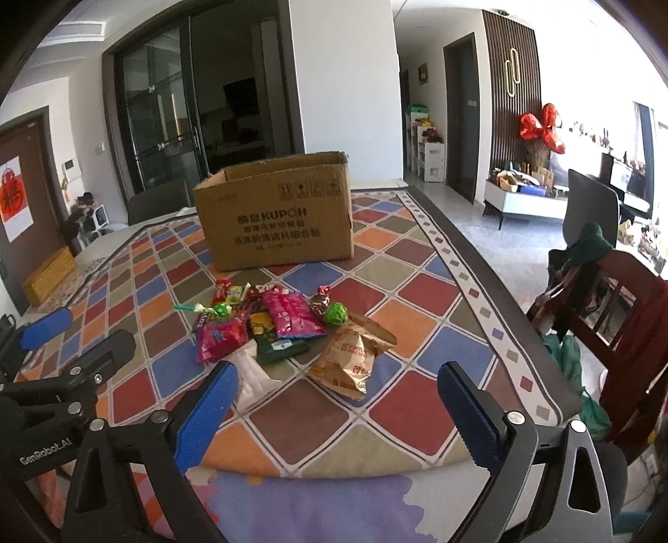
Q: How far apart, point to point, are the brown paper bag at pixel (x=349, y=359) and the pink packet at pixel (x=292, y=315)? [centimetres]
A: 8.9 centimetres
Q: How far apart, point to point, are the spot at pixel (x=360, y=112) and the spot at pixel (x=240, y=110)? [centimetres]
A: 255.1 centimetres
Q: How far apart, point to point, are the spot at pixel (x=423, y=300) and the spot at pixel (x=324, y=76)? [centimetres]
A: 146.8 centimetres
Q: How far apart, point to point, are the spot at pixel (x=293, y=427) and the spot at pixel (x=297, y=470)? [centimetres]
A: 4.1 centimetres
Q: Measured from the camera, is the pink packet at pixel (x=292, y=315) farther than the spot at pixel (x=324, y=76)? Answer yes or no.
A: no
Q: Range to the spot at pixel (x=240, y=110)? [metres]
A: 2.768 metres
